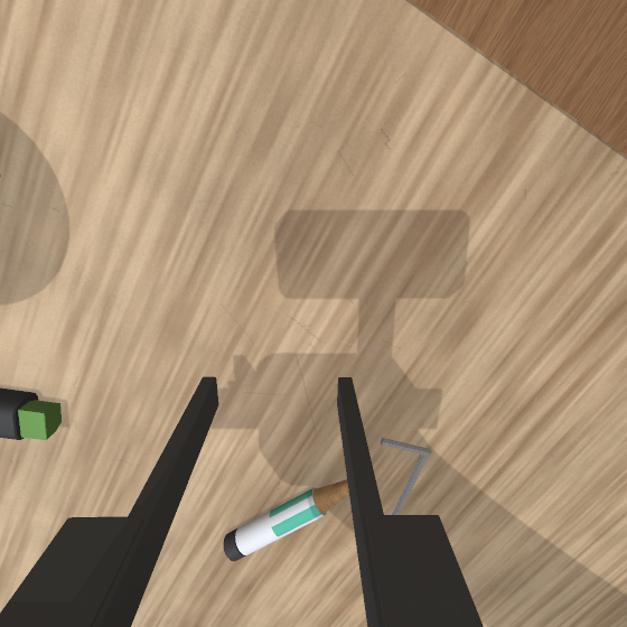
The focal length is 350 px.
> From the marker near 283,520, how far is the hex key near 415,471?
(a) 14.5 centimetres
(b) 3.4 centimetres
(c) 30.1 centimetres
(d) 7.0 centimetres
(d) 7.0 centimetres
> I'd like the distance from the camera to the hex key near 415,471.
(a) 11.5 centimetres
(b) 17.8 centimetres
(b) 17.8 centimetres
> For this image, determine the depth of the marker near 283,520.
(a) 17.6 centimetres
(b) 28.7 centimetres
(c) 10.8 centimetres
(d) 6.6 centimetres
(a) 17.6 centimetres
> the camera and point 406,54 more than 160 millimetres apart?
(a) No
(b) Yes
(a) No
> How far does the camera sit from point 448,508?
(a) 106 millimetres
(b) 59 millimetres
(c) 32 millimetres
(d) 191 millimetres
(d) 191 millimetres
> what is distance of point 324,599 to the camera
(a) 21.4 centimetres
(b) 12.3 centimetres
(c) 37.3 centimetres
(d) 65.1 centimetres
(a) 21.4 centimetres
